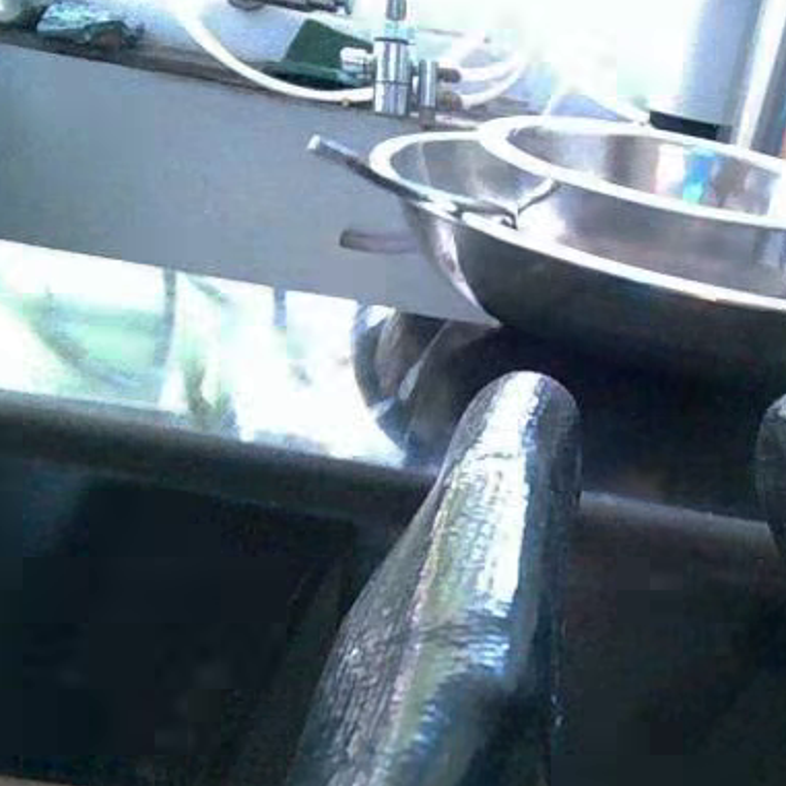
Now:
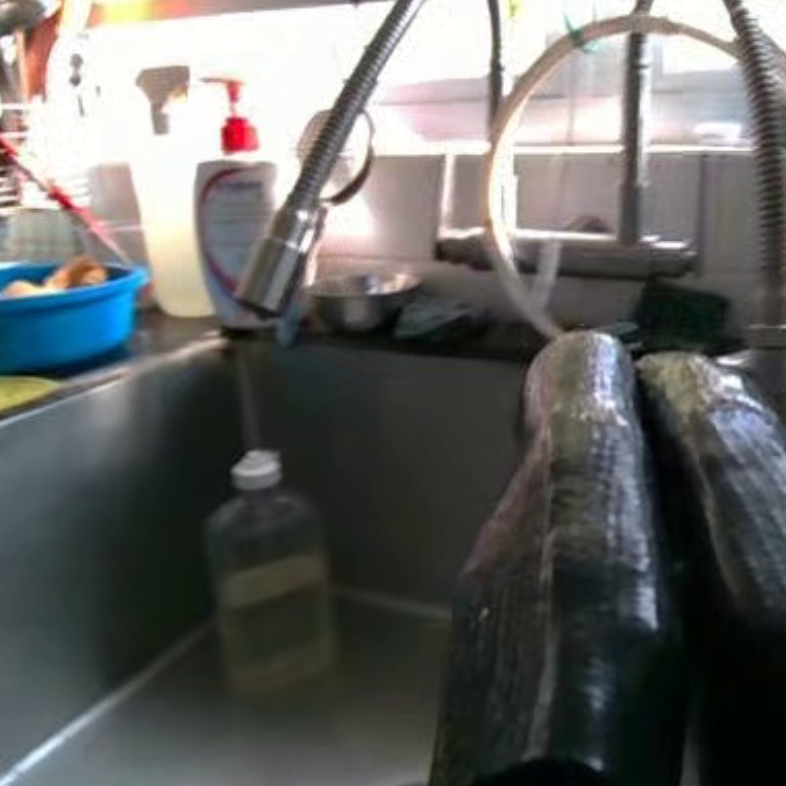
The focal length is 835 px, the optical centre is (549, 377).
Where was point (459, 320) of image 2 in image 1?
[109, 24]
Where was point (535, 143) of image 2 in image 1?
out of view
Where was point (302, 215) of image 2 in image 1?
out of view
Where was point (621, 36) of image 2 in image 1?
out of view
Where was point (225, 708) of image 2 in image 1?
out of view
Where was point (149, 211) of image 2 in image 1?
out of view
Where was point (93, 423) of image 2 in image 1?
out of view
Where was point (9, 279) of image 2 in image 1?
out of view
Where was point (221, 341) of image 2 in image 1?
out of view
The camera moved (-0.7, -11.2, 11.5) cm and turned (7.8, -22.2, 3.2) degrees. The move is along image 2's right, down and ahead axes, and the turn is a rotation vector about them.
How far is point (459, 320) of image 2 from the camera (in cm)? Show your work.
Same point in image 1: (109, 24)
Lens distortion: small
With the camera's turn undone = (109, 24) rotated by (-7.8, 22.2, -3.2) degrees = (464, 196)
Shift in y = 196 − 320 = -124 px
Pixels from centre = 196 − 377 = -181 px
Depth = (focal length × move down − pixels from centre × move ahead) ÷ shift = (835 × (-11.2) − (-181) × 11.5) ÷ (-124) = (-9352 − (-2081.5)) ÷ (-124) = -7270.5 ÷ (-124) = 58.6 cm
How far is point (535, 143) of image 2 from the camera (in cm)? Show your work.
Same point in image 1: out of view, so can't triangulate
Depth ≈ 55.3 cm
